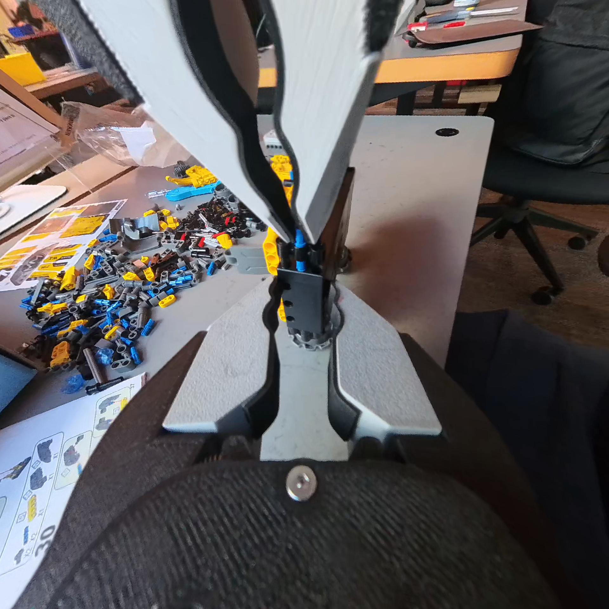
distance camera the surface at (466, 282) 1063 millimetres.
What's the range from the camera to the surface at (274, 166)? 384 millimetres.
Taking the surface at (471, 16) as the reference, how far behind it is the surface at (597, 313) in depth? 332 millimetres.
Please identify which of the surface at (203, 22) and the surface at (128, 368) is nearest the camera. The surface at (203, 22).
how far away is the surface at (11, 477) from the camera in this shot 166 millimetres.
